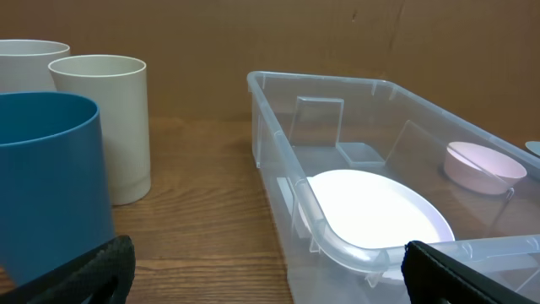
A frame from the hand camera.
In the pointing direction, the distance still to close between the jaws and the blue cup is 0.081 m.
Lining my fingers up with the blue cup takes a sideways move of 0.153 m left.
